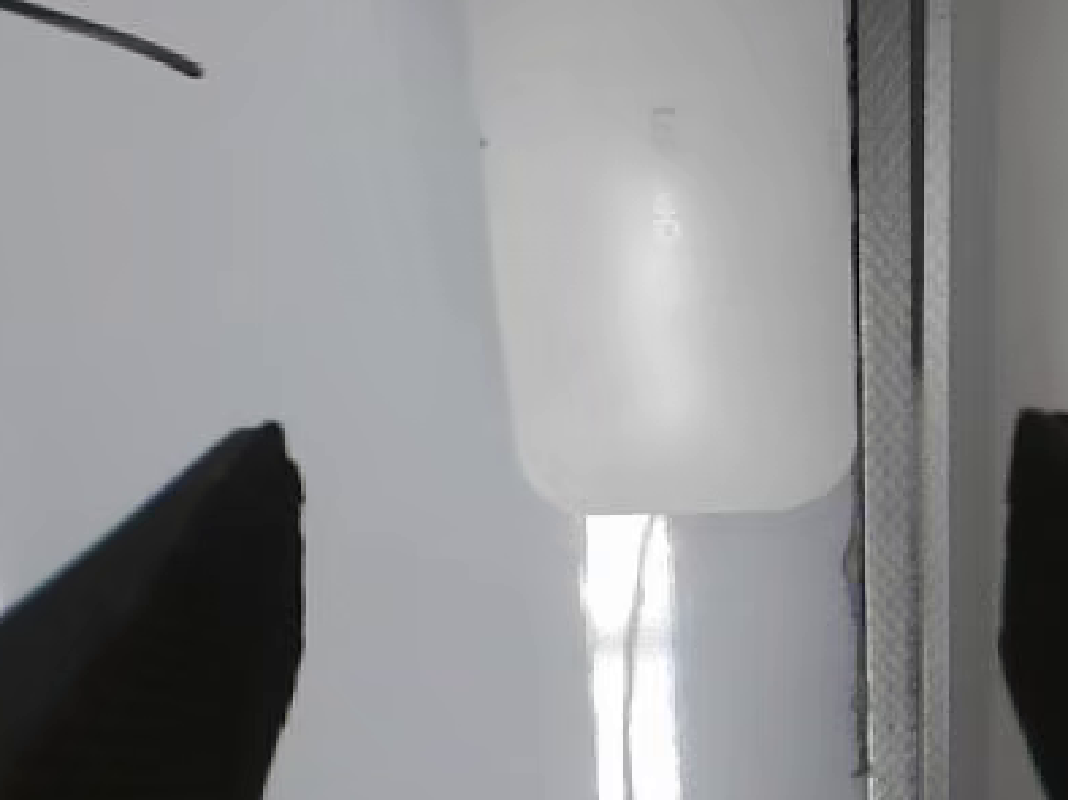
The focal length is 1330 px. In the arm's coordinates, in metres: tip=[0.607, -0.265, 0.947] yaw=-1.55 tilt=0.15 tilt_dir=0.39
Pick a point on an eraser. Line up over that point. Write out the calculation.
Eraser: at (660, 131)
Where the gripper would land: (668, 191)
Offset right in the picture: about -0.002 m
Offset up in the picture: about 0.011 m
Picture right, in the arm's axes = (cos(yaw), sin(yaw)) = (cos(-1.55), sin(-1.55)) = (0.021, -1.000)
Picture up, in the arm's axes = (-sin(yaw), cos(yaw)) = (1.000, 0.021)
Move = offset right * picture right + offset up * picture up = -0.002 * (0.021, -1.000) + 0.011 * (1.000, 0.021) = (0.011, 0.002) m
Target = tip + move = (0.607, -0.265) + (0.011, 0.002) = (0.618, -0.263) m
Length of the move = sqrt(0.011^2 + 0.002^2) = 0.011 m
Lined up already (within 0.02 m)? 0.011 < 0.02, so yes
